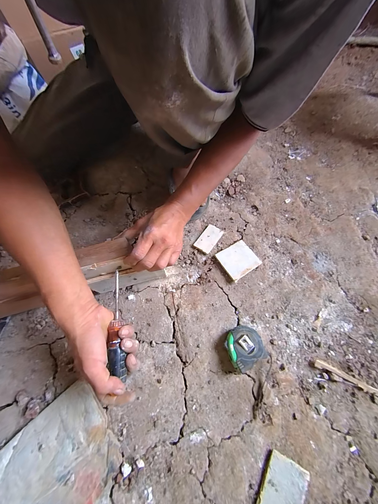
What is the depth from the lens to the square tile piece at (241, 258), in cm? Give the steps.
Opposite edges: (224, 270), (252, 250)
Actual size parallel to the image plane ≈ 7.9 cm
Size in the image = sqrt((252 - 224)^2 + (270 - 250)^2) = 34 px
Focal length ≈ 190 px
Depth = focal length * actual size / size in the image = 190 * 7.9 / 34 = 44.1 cm
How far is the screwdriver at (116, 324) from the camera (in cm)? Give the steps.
Opposite edges: (116, 270), (123, 382)
Actual size parallel to the image plane ≈ 19.1 cm
Size in the image = sqrt((123 - 116)^2 + (382 - 270)^2) = 112 px
Depth = focal length * actual size / size in the image = 190 * 19.1 / 112 = 32.4 cm
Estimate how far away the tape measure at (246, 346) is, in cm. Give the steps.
Opposite edges: (231, 329), (251, 368)
Actual size parallel to the image plane ≈ 8.6 cm
Size in the image = sqrt((251 - 231)^2 + (368 - 329)^2) = 44 px
Depth = focal length * actual size / size in the image = 190 * 8.6 / 44 = 37.1 cm
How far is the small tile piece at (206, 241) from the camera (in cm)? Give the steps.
Opposite edges: (217, 227), (199, 250)
Actual size parallel to the image plane ≈ 7.2 cm
Size in the image = sqrt((217 - 199)^2 + (250 - 227)^2) = 29 px
Depth = focal length * actual size / size in the image = 190 * 7.2 / 29 = 47.2 cm
